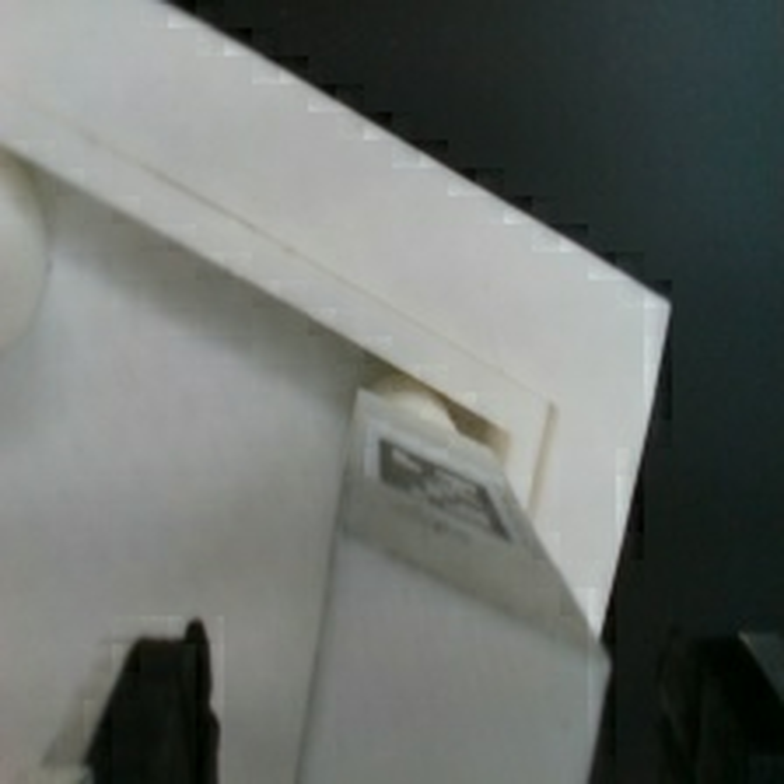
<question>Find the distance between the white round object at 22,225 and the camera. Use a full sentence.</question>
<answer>The white round object at 22,225 appears at a camera distance of 13.2 cm.</answer>
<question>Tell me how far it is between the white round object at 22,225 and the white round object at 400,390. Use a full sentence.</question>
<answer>The actual distance between the white round object at 22,225 and the white round object at 400,390 is close to 9.3 cm.</answer>
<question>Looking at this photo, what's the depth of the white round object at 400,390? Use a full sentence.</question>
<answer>Seen from the camera, the white round object at 400,390 lies at a depth of 12.9 cm.</answer>
